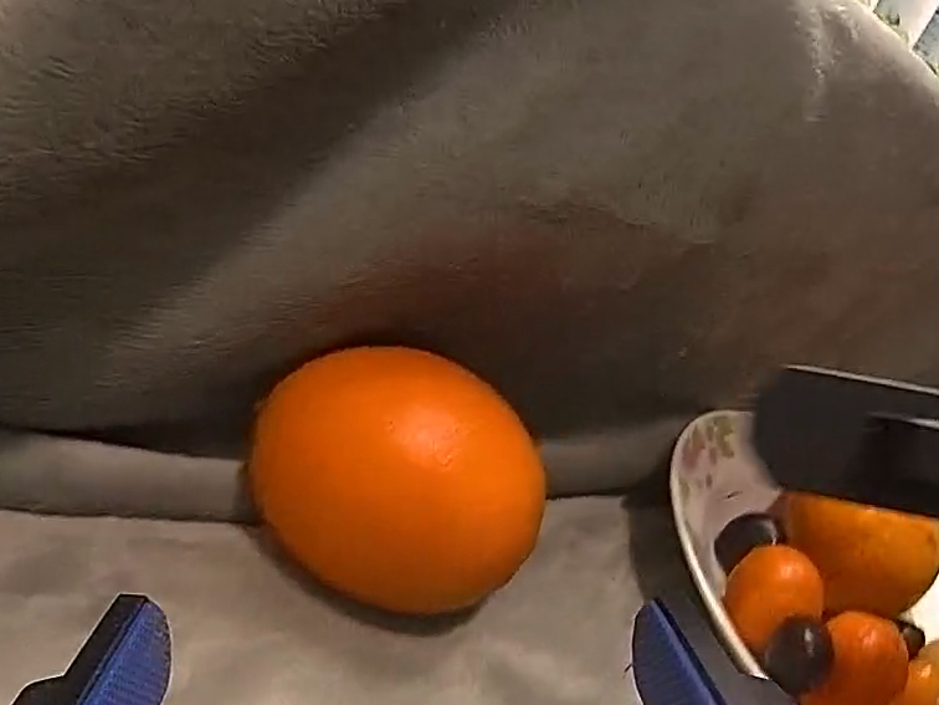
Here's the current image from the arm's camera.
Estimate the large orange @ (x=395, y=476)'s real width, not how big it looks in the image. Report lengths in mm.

73

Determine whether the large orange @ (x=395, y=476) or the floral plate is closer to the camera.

large orange

